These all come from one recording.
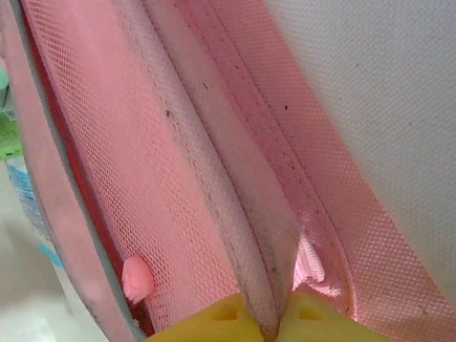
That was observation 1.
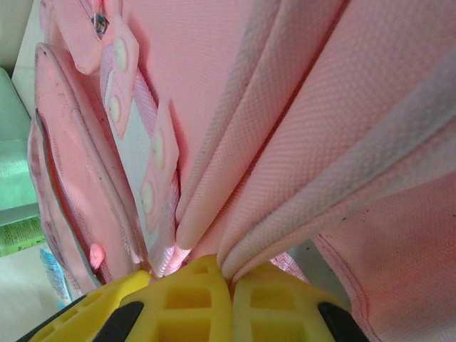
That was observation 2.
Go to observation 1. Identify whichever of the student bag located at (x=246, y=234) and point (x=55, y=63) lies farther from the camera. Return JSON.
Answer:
{"value": "point (x=55, y=63)"}
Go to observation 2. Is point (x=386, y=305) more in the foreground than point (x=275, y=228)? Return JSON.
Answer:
{"value": false}
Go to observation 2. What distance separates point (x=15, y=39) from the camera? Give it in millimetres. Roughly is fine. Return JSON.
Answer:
{"value_mm": 470}
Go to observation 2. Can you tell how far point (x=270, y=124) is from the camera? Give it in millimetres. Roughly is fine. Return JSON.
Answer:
{"value_mm": 68}
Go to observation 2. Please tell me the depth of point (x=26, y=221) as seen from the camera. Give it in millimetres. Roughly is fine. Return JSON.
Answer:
{"value_mm": 485}
